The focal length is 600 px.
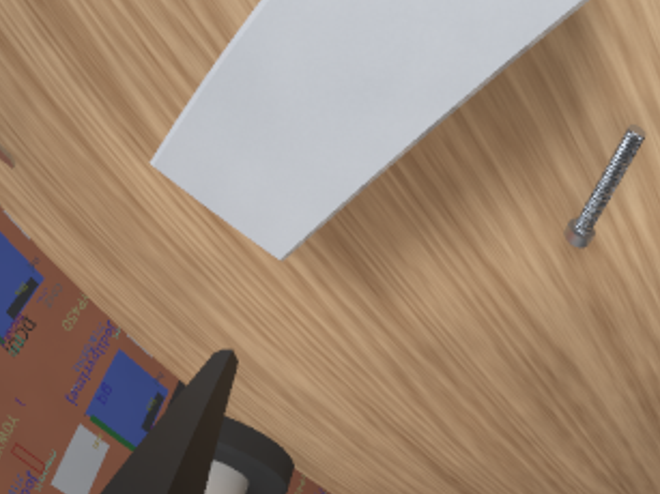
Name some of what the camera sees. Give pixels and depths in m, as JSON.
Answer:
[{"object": "bolt", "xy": [603, 187], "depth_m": 0.160}, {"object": "block", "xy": [385, 24], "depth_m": 0.096}]

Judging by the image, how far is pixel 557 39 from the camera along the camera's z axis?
0.14 meters

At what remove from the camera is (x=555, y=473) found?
29.9 cm

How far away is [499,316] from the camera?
219mm

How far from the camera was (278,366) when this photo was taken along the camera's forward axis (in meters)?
0.28

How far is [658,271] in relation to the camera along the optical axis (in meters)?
0.18

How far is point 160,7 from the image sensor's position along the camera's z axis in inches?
6.63

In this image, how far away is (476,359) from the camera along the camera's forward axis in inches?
9.51

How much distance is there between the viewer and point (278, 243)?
14.1 cm
